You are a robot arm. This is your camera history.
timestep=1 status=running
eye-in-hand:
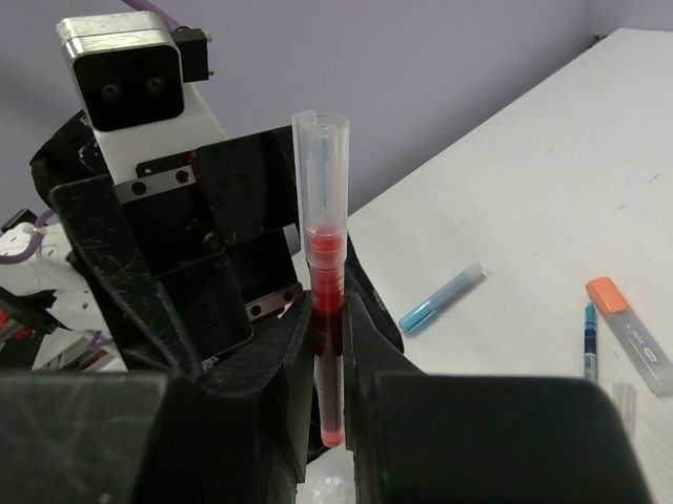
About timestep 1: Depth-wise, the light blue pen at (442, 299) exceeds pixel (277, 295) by 25.2 centimetres.
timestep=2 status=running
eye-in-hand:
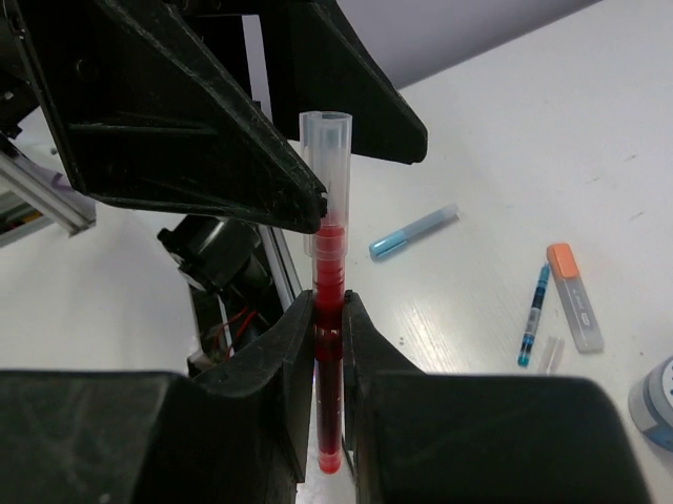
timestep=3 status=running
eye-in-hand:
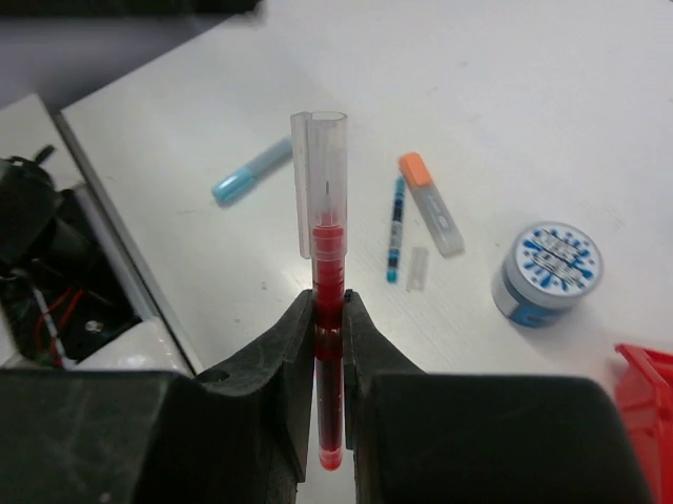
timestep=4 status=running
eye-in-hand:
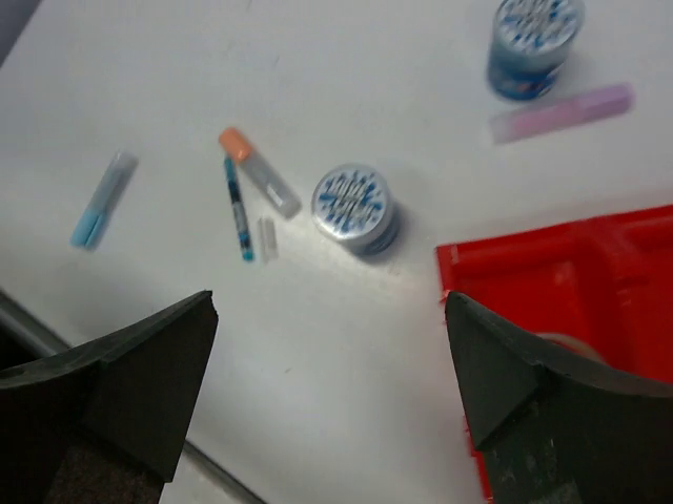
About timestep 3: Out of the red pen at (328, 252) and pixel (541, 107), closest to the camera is the red pen at (328, 252).
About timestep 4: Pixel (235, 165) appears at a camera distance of 43.4 centimetres.
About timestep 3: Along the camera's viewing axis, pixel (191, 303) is 39.0 centimetres out.
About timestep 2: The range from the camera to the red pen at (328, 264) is 11.9 centimetres.
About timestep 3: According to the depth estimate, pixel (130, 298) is 39.4 centimetres from the camera.
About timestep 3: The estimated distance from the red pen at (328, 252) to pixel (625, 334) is 33.1 centimetres.
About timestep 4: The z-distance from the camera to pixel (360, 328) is 37.5 centimetres.
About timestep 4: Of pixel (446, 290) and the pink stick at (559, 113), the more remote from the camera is the pink stick at (559, 113).
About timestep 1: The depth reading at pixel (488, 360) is 41.3 centimetres.
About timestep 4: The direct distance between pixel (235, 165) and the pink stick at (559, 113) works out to 31.4 centimetres.
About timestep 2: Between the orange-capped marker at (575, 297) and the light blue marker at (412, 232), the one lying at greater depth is the light blue marker.
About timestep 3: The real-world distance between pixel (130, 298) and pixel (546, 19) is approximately 59.2 centimetres.
